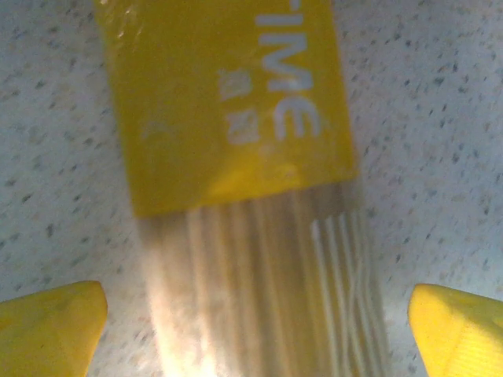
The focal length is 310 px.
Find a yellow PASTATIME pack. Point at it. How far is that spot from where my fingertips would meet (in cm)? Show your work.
Where the fingertips would meet: at (255, 300), depth ≈ 9.3 cm
Yellow PASTATIME pack: at (231, 110), depth ≈ 8.7 cm
Forward = object depth - fingertip depth = 8.7 - 9.3 = -0.6 cm
Right of the fingertips ≈ -0.7 cm
Down from the fingertips ≈ -5.6 cm
Distance = √(forward² + right² + down²) = √((-0.6)² + (-0.7)² + (-5.6)²) = 5.7 cm
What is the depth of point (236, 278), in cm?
9.2
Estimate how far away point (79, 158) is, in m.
0.113
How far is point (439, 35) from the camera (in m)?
0.131
